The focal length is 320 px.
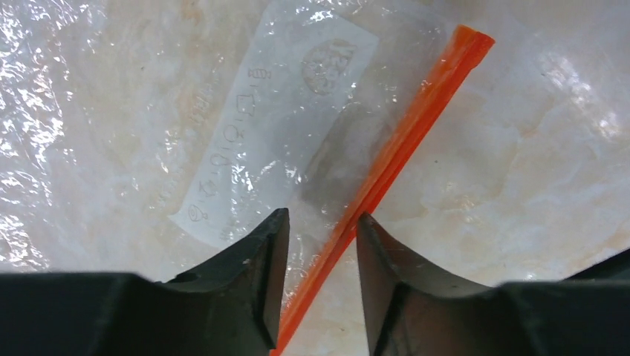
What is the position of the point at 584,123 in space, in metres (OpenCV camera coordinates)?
(0.105, -0.022, 0.125)

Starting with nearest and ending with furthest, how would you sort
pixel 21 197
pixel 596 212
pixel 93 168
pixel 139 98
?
pixel 596 212 < pixel 139 98 < pixel 93 168 < pixel 21 197

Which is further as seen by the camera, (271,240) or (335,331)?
(335,331)

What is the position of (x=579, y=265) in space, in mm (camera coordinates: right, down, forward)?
(116, 39, 142)

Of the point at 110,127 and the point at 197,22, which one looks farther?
the point at 110,127

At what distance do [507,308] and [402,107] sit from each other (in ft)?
0.382

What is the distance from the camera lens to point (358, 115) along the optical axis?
146 millimetres

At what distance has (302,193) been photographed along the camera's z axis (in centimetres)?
16.4

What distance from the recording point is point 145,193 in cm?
19.1

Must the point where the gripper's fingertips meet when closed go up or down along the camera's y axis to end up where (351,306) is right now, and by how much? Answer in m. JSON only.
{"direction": "down", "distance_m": 0.052}

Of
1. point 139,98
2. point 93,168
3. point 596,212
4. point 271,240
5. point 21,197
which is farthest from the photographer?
point 21,197

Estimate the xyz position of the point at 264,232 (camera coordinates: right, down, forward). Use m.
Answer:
(-0.019, 0.019, 0.113)

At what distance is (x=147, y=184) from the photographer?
0.618 ft

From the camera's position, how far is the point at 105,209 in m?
0.203

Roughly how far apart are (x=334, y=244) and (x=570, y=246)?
107mm

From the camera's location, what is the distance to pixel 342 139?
151 mm

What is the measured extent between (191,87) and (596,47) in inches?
6.85

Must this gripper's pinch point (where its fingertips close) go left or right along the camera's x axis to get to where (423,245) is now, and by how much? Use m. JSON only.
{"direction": "right", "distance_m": 0.051}

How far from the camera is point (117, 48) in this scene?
166mm

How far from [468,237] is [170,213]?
164 millimetres

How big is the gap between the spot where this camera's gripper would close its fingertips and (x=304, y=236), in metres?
0.026

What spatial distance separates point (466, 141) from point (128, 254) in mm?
213

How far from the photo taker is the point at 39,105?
0.625 ft

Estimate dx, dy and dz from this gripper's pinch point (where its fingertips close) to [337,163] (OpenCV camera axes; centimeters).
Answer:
(0.8, -2.6, 0.6)

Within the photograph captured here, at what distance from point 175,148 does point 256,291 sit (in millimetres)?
121

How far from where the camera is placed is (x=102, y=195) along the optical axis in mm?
200

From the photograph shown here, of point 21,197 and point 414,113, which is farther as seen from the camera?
point 21,197
